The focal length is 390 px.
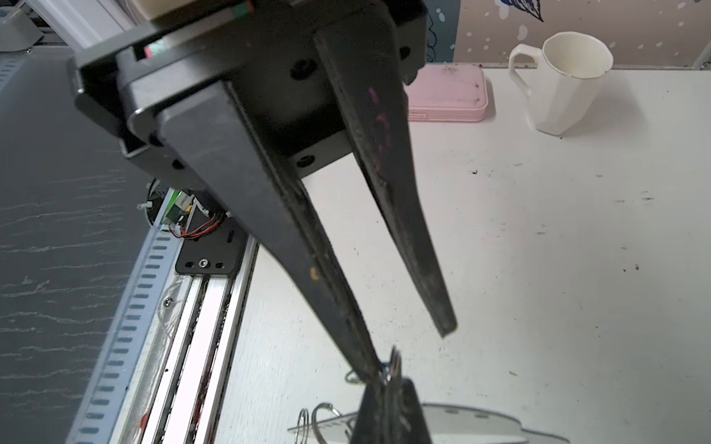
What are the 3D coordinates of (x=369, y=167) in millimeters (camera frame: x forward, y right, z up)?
(98, 4, 13)

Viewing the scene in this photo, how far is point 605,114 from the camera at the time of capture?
533 millimetres

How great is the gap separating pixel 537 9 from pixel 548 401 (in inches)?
21.04

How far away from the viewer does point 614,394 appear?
1.232ft

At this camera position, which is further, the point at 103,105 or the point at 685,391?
the point at 685,391

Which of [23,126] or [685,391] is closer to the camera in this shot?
[685,391]

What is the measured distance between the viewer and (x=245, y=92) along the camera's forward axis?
0.106 metres

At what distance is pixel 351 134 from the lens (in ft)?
0.336

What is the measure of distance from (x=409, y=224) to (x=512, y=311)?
1.218ft

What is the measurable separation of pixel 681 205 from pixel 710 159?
0.098 metres

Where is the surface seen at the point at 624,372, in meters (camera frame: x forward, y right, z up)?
(0.383, 0.271, -0.140)

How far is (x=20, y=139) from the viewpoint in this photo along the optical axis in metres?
0.599

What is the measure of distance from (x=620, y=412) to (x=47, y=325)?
1.945 feet

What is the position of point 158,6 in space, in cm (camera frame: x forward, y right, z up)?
(10.3, -5.2, 5.4)

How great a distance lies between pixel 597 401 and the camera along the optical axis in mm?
374

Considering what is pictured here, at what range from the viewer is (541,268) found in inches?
17.28

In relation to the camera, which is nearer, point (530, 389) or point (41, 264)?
point (530, 389)

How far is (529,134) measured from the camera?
1.733ft

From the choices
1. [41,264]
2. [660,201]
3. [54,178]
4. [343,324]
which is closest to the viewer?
[343,324]

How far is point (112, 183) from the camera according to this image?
54.6cm

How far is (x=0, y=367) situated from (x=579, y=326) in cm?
60.0

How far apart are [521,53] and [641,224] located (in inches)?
9.86

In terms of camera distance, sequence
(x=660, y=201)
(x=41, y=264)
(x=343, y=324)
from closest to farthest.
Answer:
(x=343, y=324), (x=660, y=201), (x=41, y=264)
